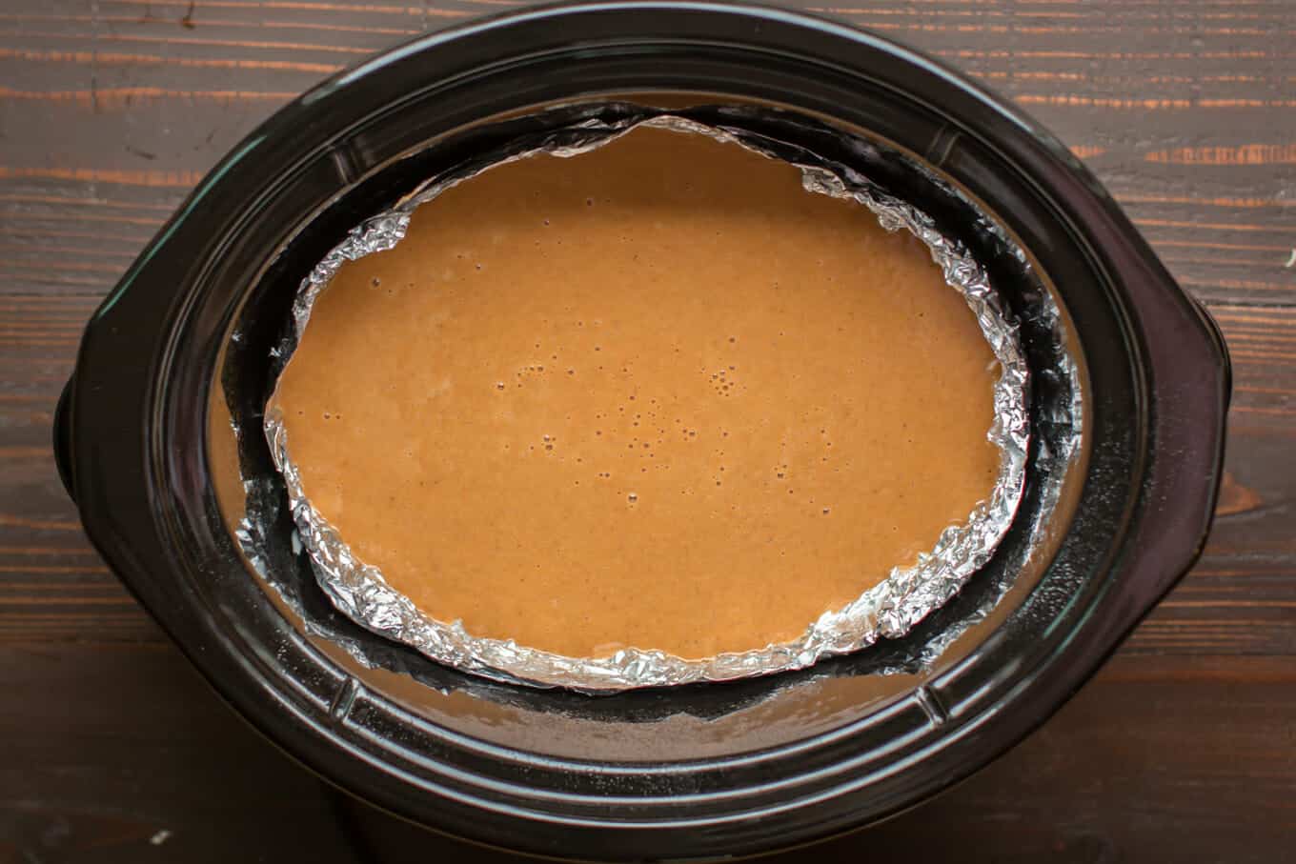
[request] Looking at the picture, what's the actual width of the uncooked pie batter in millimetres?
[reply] 230mm.
